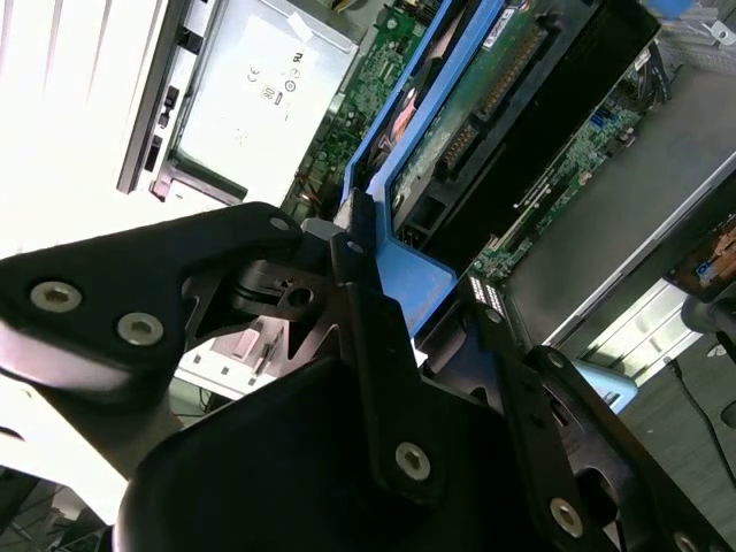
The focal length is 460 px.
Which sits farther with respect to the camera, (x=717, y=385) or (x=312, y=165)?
(x=717, y=385)

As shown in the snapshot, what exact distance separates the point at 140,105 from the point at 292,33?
102 millimetres

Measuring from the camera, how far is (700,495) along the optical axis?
6.592 feet

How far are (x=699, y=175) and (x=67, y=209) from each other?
59.6cm

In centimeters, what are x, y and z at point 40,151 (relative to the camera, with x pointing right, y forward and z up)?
(-33.8, 46.7, 12.7)

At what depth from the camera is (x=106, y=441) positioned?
6.3cm

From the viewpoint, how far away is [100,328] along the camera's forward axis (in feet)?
0.212

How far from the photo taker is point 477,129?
12.0cm

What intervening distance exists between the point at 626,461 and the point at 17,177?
0.597 metres

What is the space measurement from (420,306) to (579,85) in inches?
2.76

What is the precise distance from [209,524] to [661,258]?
34.5 centimetres

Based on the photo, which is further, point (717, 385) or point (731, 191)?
point (717, 385)

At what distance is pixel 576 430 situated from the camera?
4.12 inches

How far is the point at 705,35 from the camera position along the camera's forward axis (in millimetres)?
290

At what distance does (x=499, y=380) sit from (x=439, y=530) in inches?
1.52

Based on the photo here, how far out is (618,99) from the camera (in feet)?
1.313

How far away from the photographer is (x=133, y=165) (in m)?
0.294

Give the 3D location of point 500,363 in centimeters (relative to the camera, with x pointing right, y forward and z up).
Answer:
(2.9, 10.0, -2.0)

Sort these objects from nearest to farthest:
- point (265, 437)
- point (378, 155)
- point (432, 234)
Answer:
point (265, 437) < point (432, 234) < point (378, 155)

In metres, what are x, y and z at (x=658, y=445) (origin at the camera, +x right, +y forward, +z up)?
(1.206, 1.861, -0.713)

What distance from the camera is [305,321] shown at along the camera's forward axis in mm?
111

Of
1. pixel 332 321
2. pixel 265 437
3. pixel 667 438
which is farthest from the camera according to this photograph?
pixel 667 438

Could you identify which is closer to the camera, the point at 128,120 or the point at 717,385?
the point at 128,120
